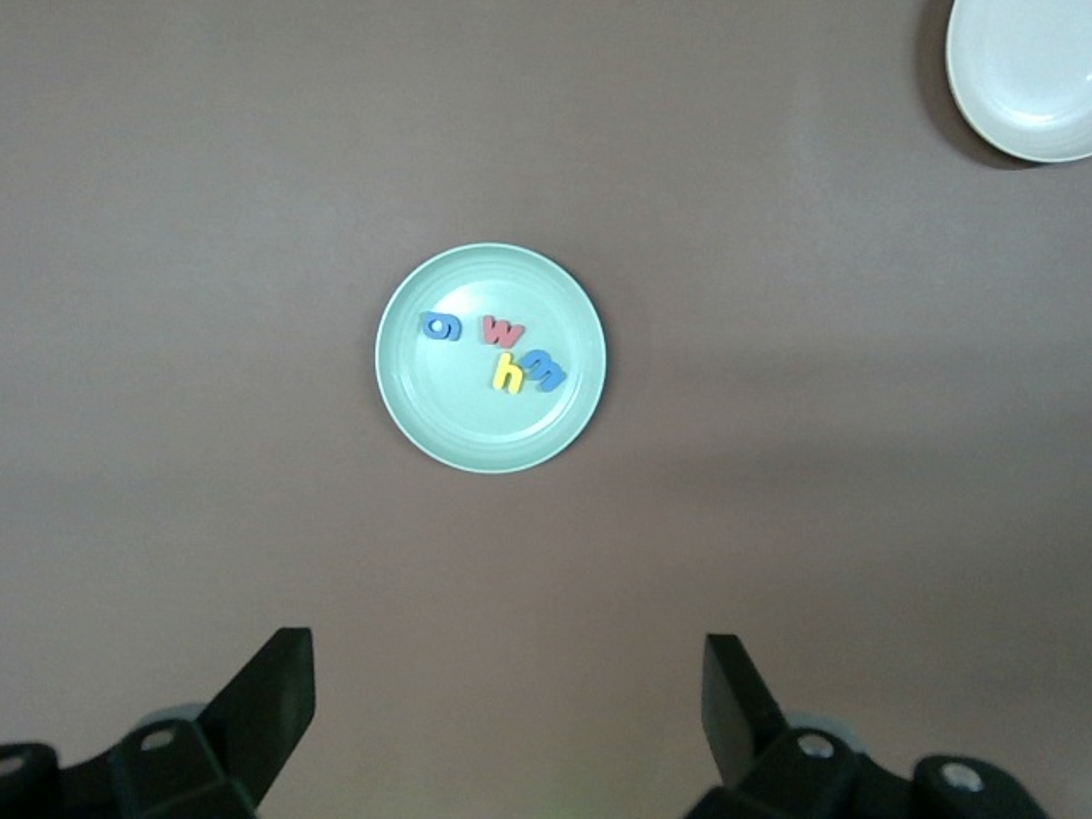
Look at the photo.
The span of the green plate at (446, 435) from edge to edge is 20.0 cm.
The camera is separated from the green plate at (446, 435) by 59.9 cm.
